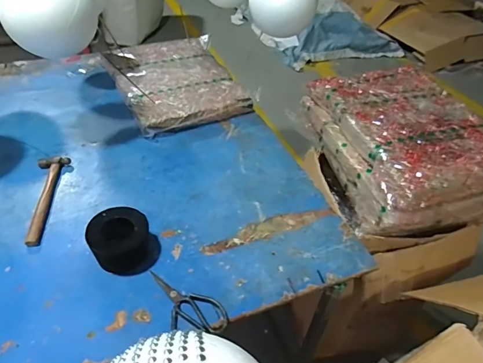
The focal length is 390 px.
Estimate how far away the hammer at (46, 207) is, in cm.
91.0
